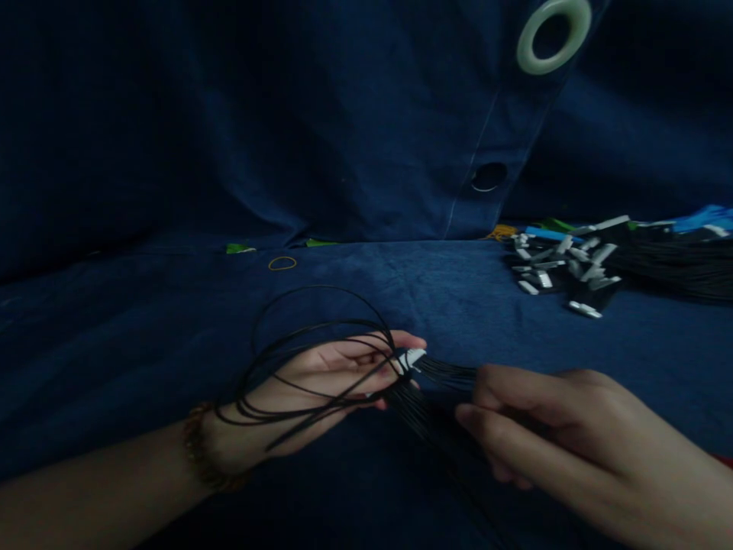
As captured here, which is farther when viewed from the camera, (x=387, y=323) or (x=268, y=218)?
(x=268, y=218)

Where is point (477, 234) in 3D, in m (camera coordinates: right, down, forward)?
(0.188, -0.093, 0.420)

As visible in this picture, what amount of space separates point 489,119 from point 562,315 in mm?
337

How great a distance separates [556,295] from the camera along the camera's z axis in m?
0.306

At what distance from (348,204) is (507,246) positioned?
11.49 inches

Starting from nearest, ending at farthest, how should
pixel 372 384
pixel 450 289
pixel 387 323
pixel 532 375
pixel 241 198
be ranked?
1. pixel 532 375
2. pixel 372 384
3. pixel 387 323
4. pixel 450 289
5. pixel 241 198

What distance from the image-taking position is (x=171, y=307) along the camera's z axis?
11.48 inches

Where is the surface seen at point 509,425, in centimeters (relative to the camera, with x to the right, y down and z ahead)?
(6.4, 9.0, 11.0)

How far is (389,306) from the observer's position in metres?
0.297

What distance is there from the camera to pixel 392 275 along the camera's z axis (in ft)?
1.161

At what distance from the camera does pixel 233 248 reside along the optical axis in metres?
0.421

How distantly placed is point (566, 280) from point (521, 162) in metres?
0.228

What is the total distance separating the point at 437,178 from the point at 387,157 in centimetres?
8.6

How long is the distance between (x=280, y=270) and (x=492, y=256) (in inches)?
13.34

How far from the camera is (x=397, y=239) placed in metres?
0.424

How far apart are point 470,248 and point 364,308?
24.8 cm

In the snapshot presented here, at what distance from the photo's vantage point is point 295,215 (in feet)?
1.309

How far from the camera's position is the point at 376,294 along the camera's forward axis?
31.7 centimetres

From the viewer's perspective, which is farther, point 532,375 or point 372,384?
point 372,384

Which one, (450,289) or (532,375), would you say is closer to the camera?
(532,375)

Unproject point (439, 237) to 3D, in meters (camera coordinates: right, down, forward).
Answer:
(0.126, -0.086, 0.423)

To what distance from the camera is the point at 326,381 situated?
0.140 metres

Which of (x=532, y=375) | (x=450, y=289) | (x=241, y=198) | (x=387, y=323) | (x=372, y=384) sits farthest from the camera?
(x=241, y=198)
